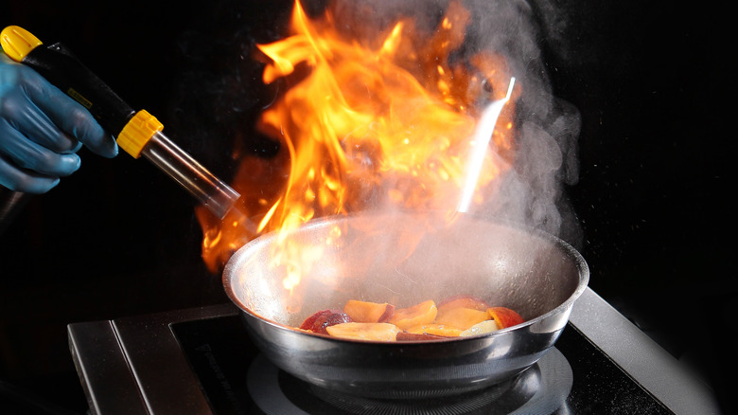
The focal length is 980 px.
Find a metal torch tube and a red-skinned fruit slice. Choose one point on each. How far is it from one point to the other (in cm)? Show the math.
Metal torch tube: pixel (190, 174), depth ≈ 75.6 cm
Red-skinned fruit slice: pixel (462, 317), depth ≈ 75.4 cm
Offset in the image plane ≈ 23.6 cm
Depth offset = 75.6 - 75.4 = 0.2 cm
Straight-line distance = √(offset in the image plane² + depth offset²) = √(23.6² + 0.2²) = 23.6 cm
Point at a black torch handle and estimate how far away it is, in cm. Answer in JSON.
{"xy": [80, 85], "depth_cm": 76.6}
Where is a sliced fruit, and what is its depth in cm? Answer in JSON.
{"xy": [364, 331], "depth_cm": 70.4}
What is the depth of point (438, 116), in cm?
97.9
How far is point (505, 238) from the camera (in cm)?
78.8
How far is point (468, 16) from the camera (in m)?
1.009
